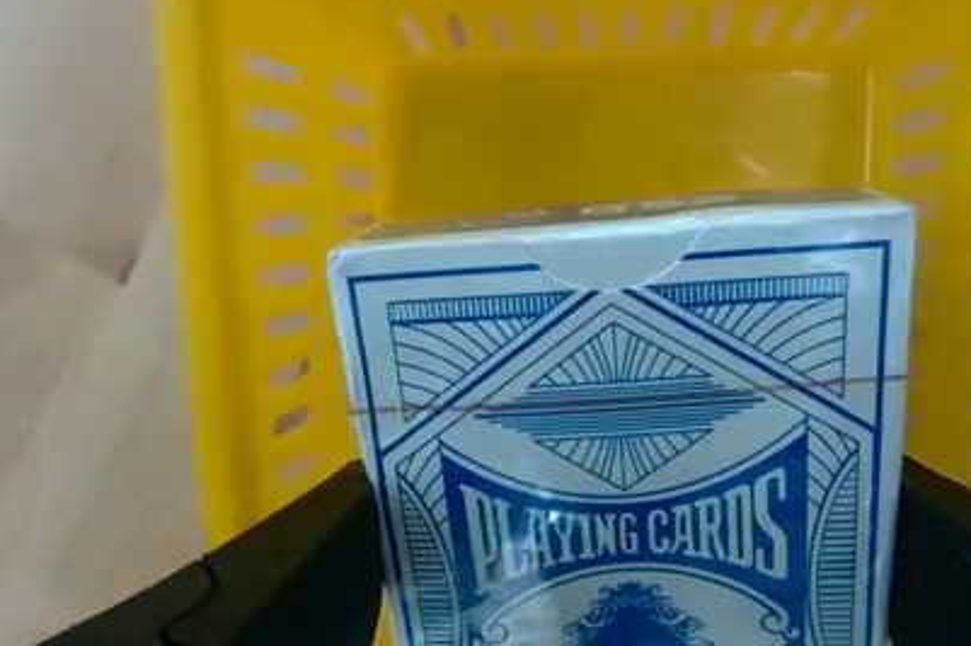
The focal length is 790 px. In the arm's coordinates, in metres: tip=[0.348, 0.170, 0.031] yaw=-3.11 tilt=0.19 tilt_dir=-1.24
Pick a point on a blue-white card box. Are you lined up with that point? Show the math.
Blue-white card box: at (628, 359)
Spot straight below the gripper: (619, 490)
Error right in the image ≈ 0.000 m
Error up in the image ≈ 0.022 m
Image right, in the arm's axes = (cos(yaw), sin(yaw)) = (cos(-3.11), sin(-3.11)) = (-1.000, -0.032)
Image up, in the arm's axes = (-sin(yaw), cos(yaw)) = (0.032, -1.000)
Move = error right × image right + error up × image up = 0.000 × (-1.000, -0.032) + 0.022 × (0.032, -1.000) = (0.001, -0.022) m
Goal = tip + move = (0.348, 0.170) + (0.001, -0.022) = (0.349, 0.148) m
Length of the move = √(0.001² + (-0.022)²) = 0.022 m
Lined up (within 0.02 m)? 0.022 ≥ 0.02, so no
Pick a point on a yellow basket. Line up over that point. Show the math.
Yellow basket: at (434, 64)
Spot straight below the gripper: (619, 490)
Error right in the image ≈ -0.032 m
Error up in the image ≈ 0.064 m
Image right, in the arm's axes = (cos(yaw), sin(yaw)) = (cos(-3.11), sin(-3.11)) = (-1.000, -0.032)
Image up, in the arm's axes = (-sin(yaw), cos(yaw)) = (0.032, -1.000)
Move = error right × image right + error up × image up = -0.032 × (-1.000, -0.032) + 0.064 × (0.032, -1.000) = (0.034, -0.063) m
Goal = tip + move = (0.348, 0.170) + (0.034, -0.063) = (0.382, 0.107) m
Length of the move = √(0.034² + (-0.063)²) = 0.072 m
Already lined up (within 0.02 m)? 0.072 ≥ 0.02, so no
